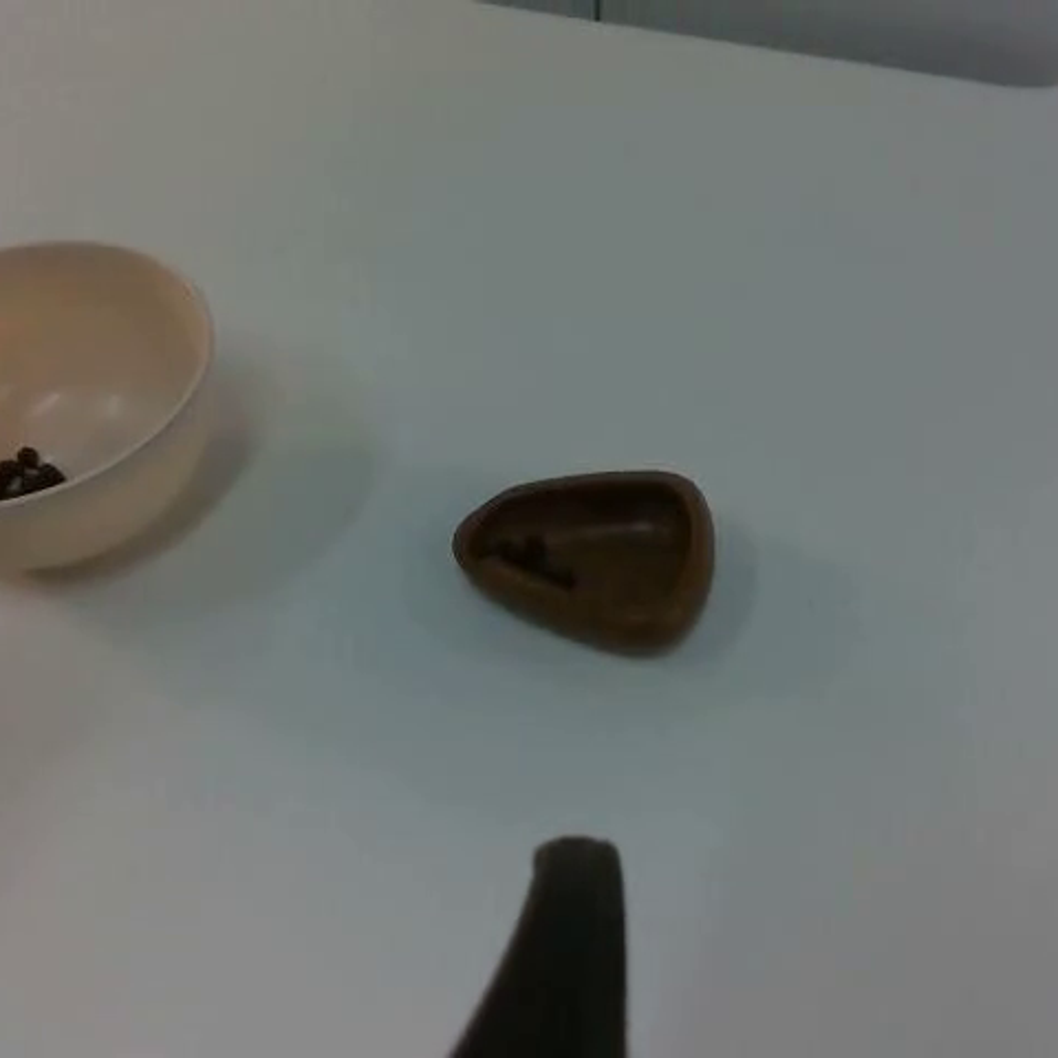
> What size is the cup along its longest edge?
91 millimeters
> distance camera the bowl
558 millimeters
> What is the distance between the camera and the cup?
497 millimeters
> distance from the cup near [596, 558] to the bowl near [31, 331]?
255 millimeters
